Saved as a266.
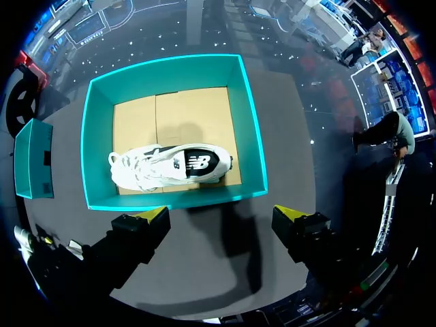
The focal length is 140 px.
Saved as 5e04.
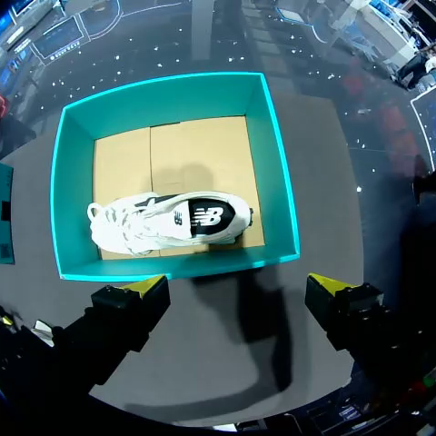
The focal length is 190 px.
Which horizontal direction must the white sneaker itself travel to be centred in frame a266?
right
